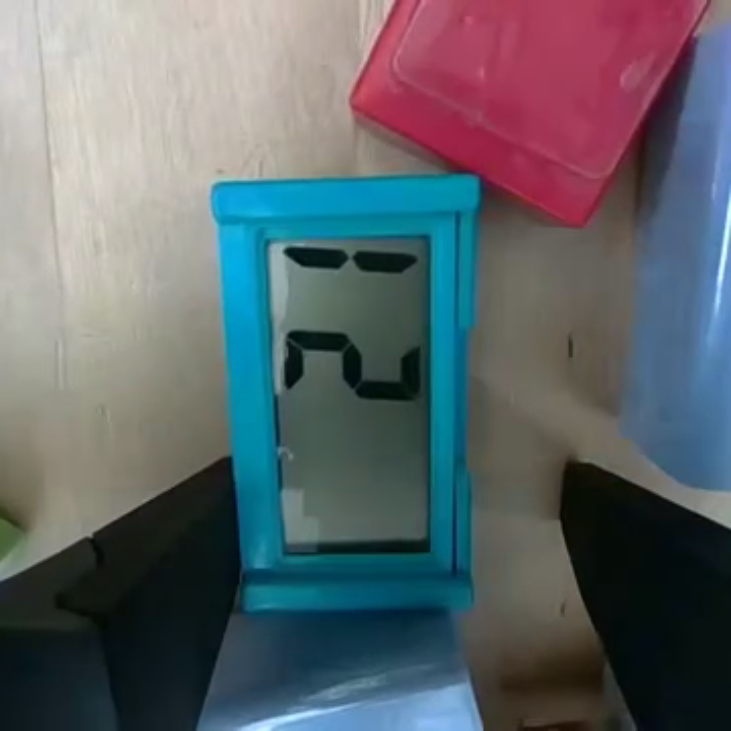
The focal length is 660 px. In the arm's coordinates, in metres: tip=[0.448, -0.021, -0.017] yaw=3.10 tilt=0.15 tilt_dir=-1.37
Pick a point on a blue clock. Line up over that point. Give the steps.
Blue clock: pixel (348, 396)
Spot straight below the gripper: (403, 487)
Error right in the picture ≈ -0.009 m
Error up in the picture ≈ 0.020 m
Picture right, in the arm's axes = (cos(yaw), sin(yaw)) = (cos(3.10), sin(3.10)) = (-0.999, 0.042)
Picture up, in the arm's axes = (-sin(yaw), cos(yaw)) = (-0.042, -0.999)
Move = error right × picture right + error up × picture up = -0.009 × (-0.999, 0.042) + 0.020 × (-0.042, -0.999) = (0.008, -0.020) m
New position = tip + move = (0.448, -0.021) + (0.008, -0.020) = (0.456, -0.041) m
Distance to move = √(0.008² + (-0.020)²) = 0.022 m
Lined up before moving (within 0.02 m)? 0.022 ≥ 0.02, so no
